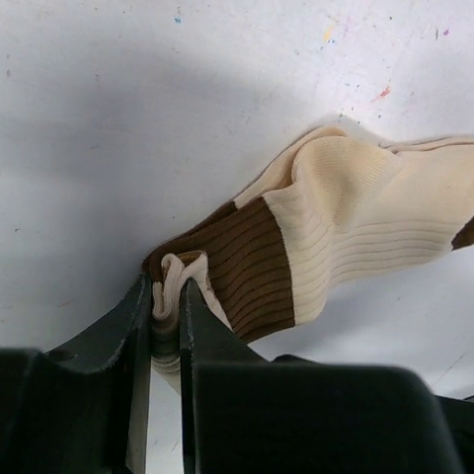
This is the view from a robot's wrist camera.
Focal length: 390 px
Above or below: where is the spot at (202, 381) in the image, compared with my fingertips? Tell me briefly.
The spot at (202, 381) appears below the fingertips in the image.
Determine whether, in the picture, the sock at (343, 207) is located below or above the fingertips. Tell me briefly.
The sock at (343, 207) appears above the fingertips in the picture.
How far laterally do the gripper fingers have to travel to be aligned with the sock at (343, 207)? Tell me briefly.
79 millimetres to the right, roughly.
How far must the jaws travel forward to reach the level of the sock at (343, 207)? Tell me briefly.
Still 46 millimetres.
